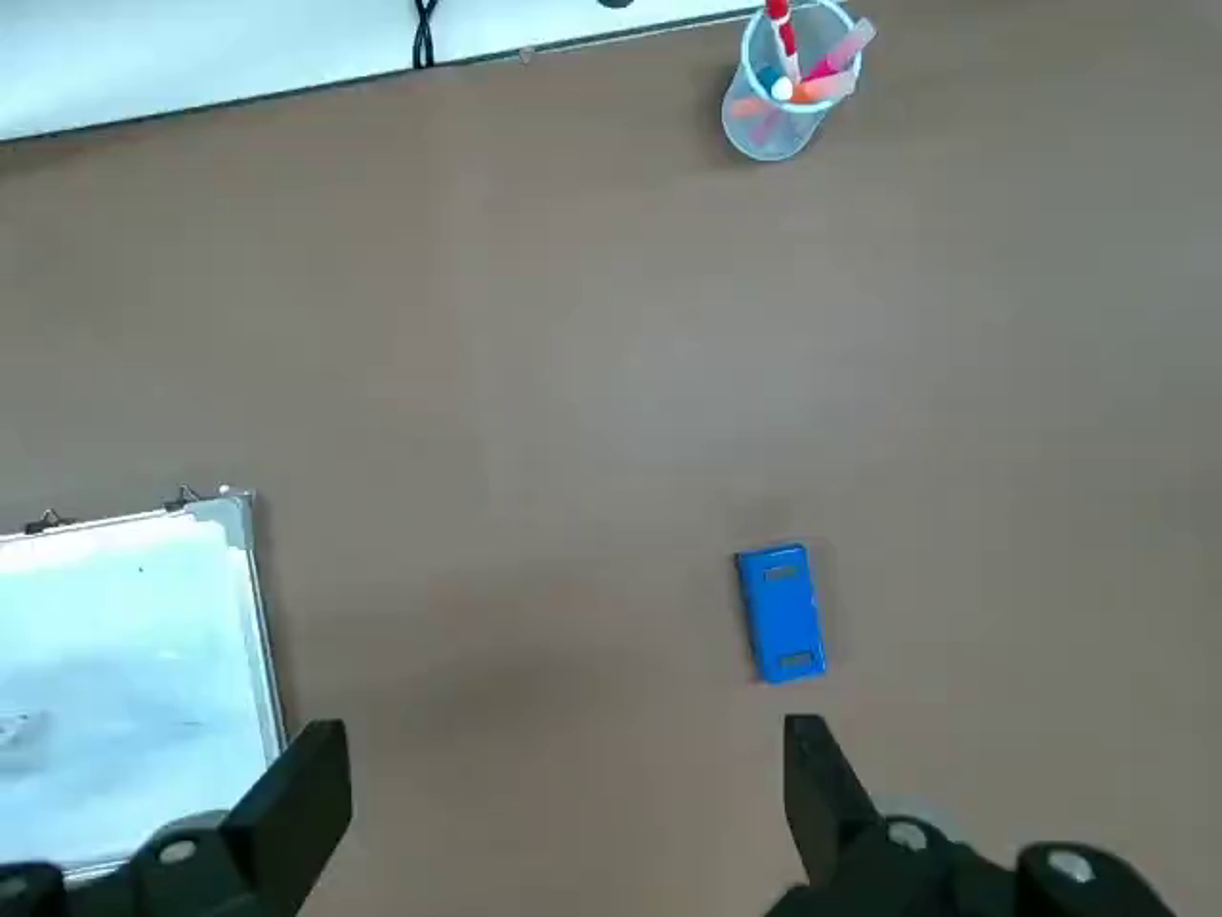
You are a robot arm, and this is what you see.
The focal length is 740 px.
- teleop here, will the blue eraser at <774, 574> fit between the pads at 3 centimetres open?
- No.
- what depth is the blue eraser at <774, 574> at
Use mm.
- 600 millimetres.
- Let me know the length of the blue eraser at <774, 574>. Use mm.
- 110 millimetres.
